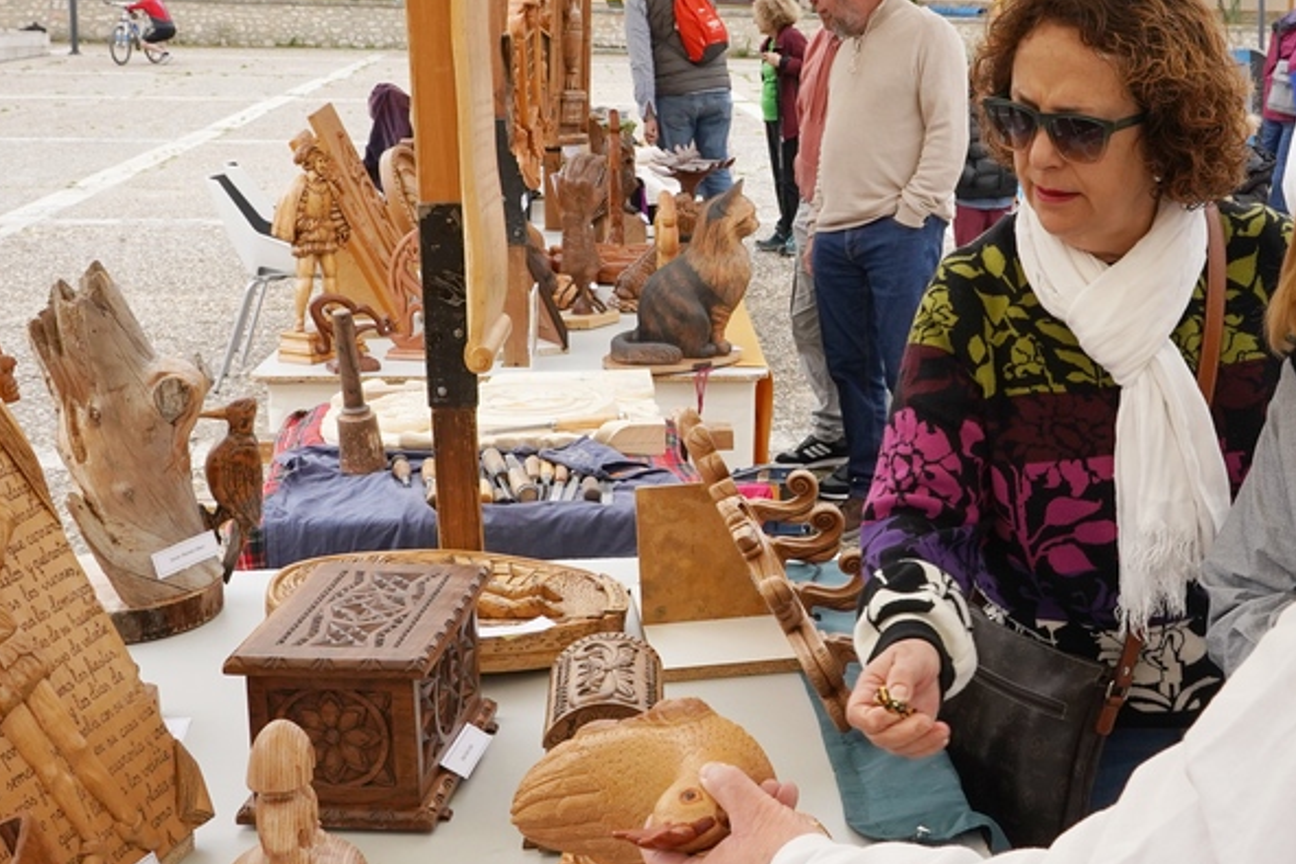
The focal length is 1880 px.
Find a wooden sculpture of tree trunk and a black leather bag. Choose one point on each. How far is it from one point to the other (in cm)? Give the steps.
Wooden sculpture of tree trunk: pixel (130, 458), depth ≈ 191.8 cm
Black leather bag: pixel (1047, 685), depth ≈ 165.3 cm
Offset across the image ≈ 93.1 cm
Depth offset = 191.8 - 165.3 = 26.5 cm
Total distance = √(offset across the image² + depth offset²) = √(93.1² + 26.5²) = 96.8 cm
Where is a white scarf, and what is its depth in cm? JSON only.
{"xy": [1148, 397], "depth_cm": 168.9}
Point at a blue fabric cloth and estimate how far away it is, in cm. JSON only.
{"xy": [412, 519], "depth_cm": 259.6}
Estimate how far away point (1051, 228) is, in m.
1.721
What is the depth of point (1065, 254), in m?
1.730
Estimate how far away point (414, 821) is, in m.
1.583
